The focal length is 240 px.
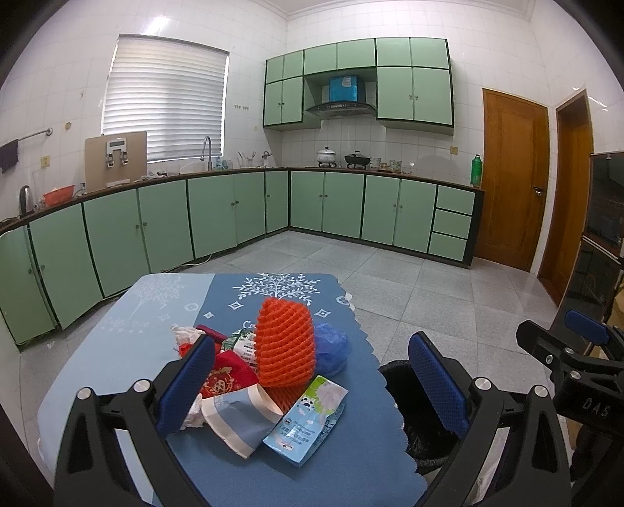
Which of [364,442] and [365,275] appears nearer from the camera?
[364,442]

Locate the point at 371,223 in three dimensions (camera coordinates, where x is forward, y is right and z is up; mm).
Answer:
(2333, 600, 421)

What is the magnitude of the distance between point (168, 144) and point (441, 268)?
110.64 inches

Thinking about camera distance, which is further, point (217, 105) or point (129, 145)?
point (217, 105)

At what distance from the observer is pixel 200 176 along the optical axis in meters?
1.68

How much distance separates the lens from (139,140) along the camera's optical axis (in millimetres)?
1281

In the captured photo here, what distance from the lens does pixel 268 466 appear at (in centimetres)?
19.7

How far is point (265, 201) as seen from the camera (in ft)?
7.95

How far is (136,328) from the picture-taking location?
1.256ft

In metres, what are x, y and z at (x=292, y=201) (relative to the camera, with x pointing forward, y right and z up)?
(2.745, -0.235, 0.760)

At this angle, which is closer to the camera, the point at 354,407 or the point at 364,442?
the point at 364,442

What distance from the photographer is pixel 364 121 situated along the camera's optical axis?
244.7 centimetres

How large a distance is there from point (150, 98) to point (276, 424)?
2530 mm

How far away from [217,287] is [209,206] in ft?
5.02

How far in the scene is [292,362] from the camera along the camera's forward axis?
0.27m

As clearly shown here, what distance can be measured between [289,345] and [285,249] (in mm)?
2023

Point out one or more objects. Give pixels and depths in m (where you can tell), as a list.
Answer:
- paper cup (238,419): 0.209 m
- blue cloth (343,460): 0.209 m
- crumpled blue plastic bag (330,348): 0.286 m
- orange foam fruit net (285,343)
- blue-green wipes packet (307,421): 0.238 m
- red packet (224,374): 0.251 m

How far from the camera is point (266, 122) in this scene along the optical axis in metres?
2.65
